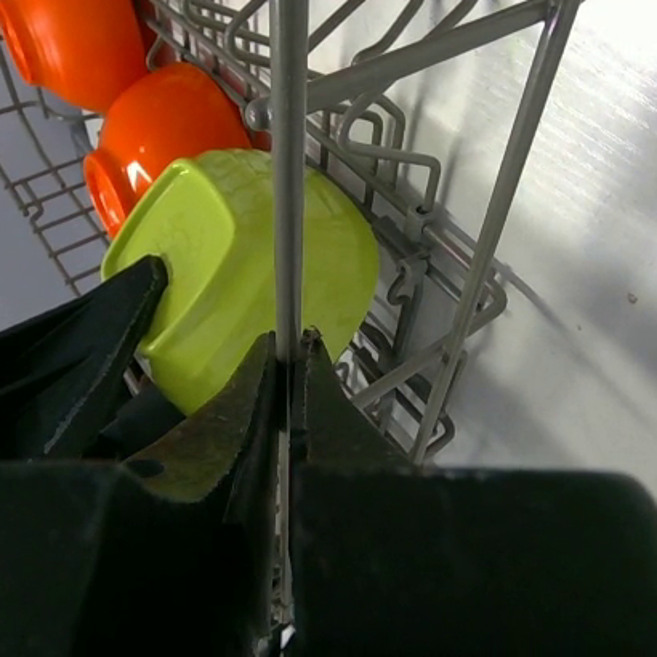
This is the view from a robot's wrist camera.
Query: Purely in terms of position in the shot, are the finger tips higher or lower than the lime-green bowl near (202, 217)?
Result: Lower.
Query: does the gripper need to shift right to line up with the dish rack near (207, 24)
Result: No.
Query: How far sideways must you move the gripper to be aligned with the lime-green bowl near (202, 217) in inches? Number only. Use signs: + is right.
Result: -1.3
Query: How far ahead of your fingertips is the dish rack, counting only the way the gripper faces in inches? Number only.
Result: 7.3
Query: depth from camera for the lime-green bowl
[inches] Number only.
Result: 8.3
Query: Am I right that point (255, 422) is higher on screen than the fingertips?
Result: No.
